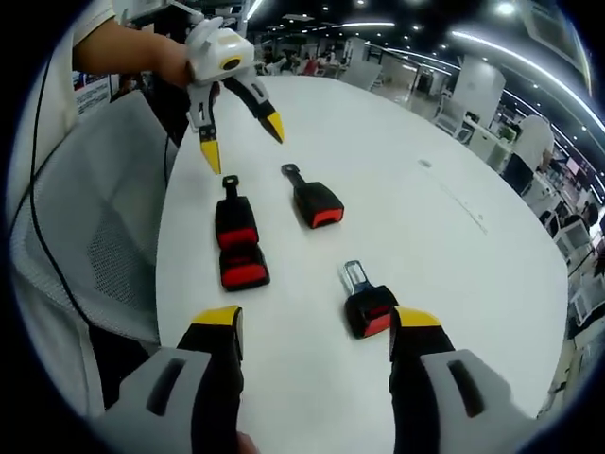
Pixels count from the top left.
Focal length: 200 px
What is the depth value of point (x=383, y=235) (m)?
about 0.287m
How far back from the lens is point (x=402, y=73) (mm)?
about 3512mm
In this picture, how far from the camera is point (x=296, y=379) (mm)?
about 147mm
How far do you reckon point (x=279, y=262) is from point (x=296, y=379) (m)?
about 0.135m
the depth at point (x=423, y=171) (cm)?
about 47.6cm
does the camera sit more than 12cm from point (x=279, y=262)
yep
